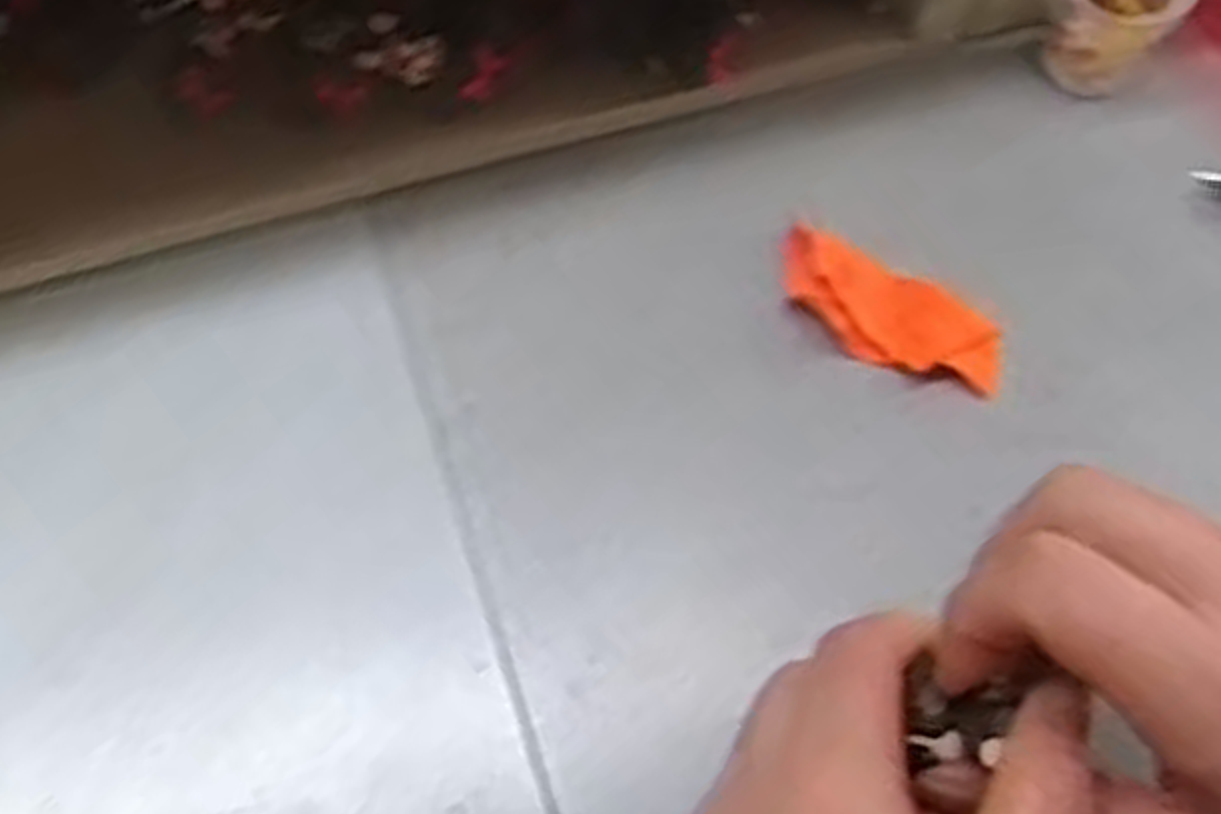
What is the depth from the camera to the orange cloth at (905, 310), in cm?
43.7
